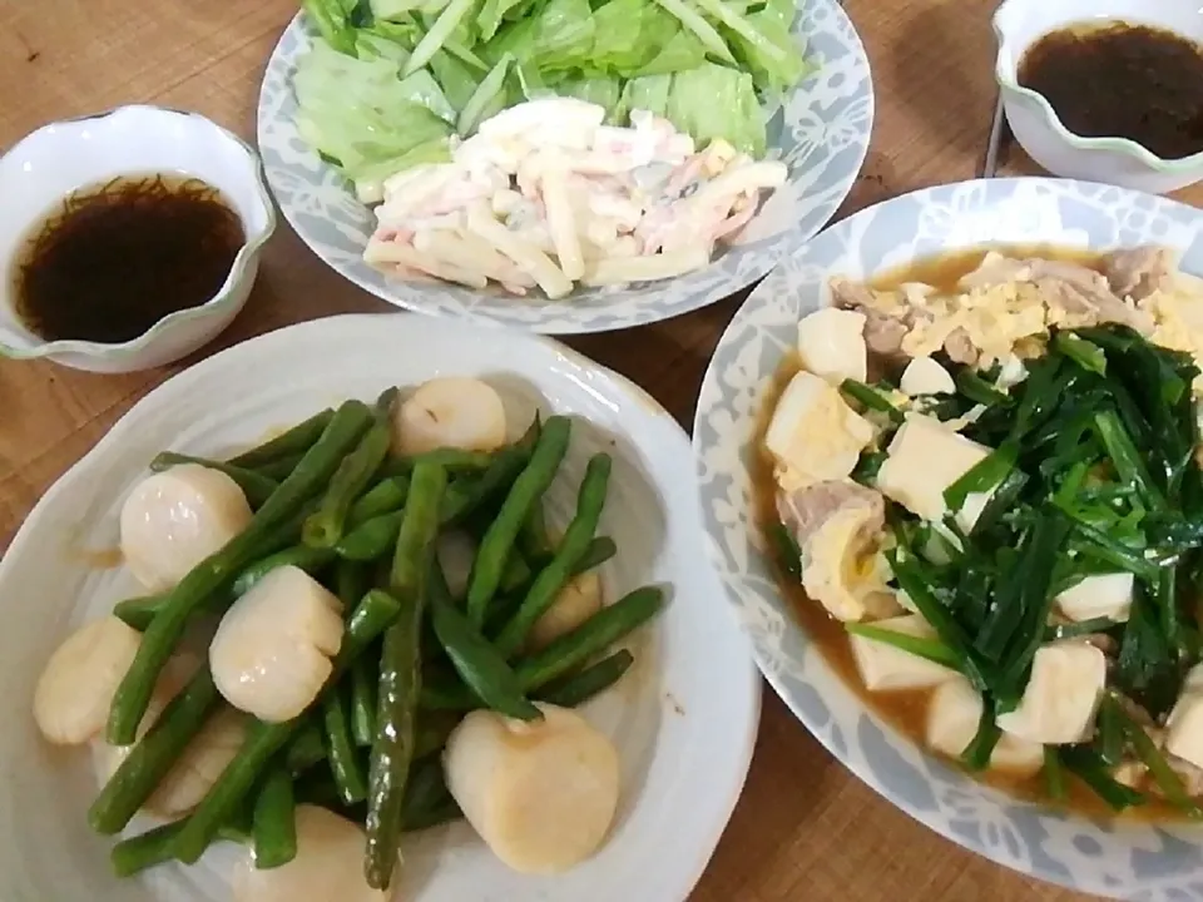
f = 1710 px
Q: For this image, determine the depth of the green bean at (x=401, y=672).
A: Measured from the camera, the green bean at (x=401, y=672) is 39.6 centimetres away.
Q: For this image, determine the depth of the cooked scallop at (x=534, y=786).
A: Measured from the camera, the cooked scallop at (x=534, y=786) is 39.2 centimetres away.
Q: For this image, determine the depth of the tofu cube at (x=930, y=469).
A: Measured from the camera, the tofu cube at (x=930, y=469) is 42.4 centimetres away.
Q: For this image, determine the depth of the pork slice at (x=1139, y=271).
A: Measured from the camera, the pork slice at (x=1139, y=271) is 45.7 centimetres away.
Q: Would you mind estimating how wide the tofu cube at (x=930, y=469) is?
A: Measured across, the tofu cube at (x=930, y=469) comes to 3.0 centimetres.
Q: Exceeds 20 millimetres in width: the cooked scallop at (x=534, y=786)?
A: yep
